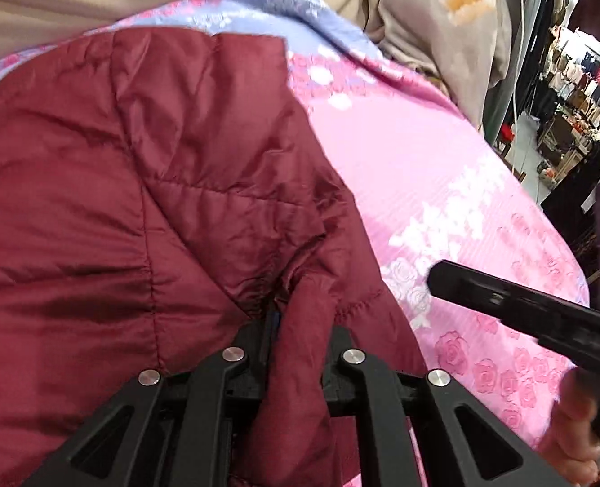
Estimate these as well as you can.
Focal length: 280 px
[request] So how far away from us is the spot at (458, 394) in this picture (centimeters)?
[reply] 5.9 centimeters
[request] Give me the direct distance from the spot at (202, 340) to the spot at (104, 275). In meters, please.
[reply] 0.065 meters
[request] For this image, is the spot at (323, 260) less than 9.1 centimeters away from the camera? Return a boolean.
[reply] False
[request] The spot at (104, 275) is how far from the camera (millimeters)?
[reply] 121 millimeters
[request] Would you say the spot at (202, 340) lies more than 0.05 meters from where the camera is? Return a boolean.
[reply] True
